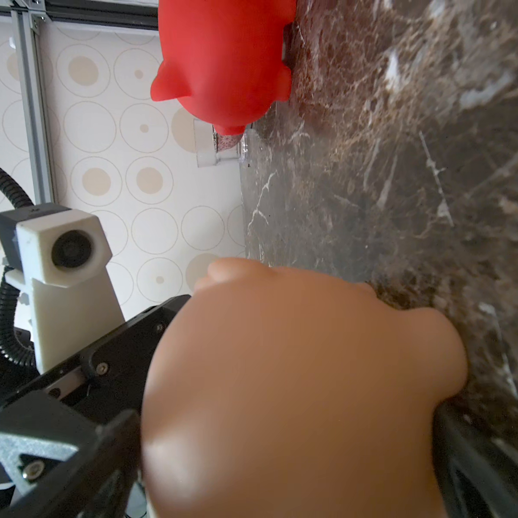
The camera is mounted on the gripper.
sideways offset of the peach piggy bank near 335,391 from fingertips	0.013m right
claw alignment to the red piggy bank near 222,71	0.050m left and 0.108m up
the red piggy bank near 222,71 approach depth from the fingertips	0.190m
wrist cam up-down from the gripper axis to the peach piggy bank near 335,391	0.020m up
